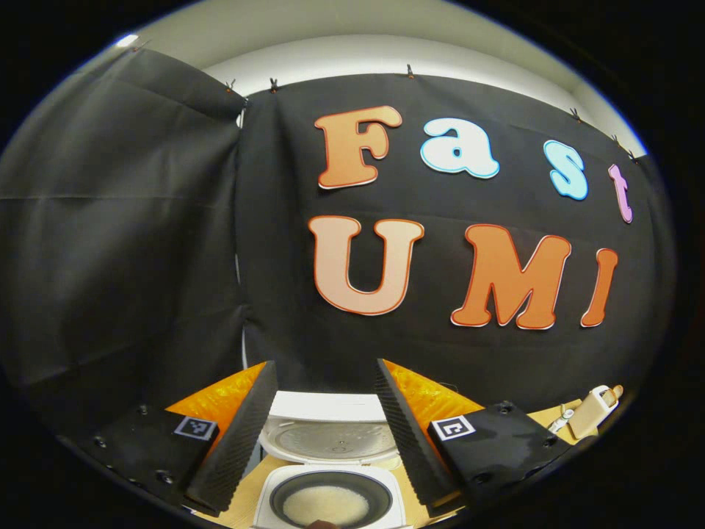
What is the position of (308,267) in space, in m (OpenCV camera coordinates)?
(-0.142, 0.012, 0.757)

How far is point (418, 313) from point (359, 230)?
0.318 meters

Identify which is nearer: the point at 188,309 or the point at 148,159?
the point at 148,159

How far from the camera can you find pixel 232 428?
0.209ft

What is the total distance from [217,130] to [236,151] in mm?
136

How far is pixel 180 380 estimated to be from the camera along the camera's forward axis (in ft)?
1.599

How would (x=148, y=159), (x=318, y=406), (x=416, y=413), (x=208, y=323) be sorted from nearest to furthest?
(x=416, y=413), (x=318, y=406), (x=148, y=159), (x=208, y=323)

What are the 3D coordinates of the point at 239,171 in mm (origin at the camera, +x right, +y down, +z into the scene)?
(-417, -407, 754)

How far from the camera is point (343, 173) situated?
2.220 ft

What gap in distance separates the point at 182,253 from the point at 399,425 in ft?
2.269

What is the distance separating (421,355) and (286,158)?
876 mm

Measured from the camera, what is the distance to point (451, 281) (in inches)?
23.82

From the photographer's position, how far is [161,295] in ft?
1.518

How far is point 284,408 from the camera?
0.204 meters

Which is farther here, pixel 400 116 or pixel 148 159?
pixel 400 116

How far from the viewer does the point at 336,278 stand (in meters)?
0.712

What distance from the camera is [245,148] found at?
75.0 centimetres
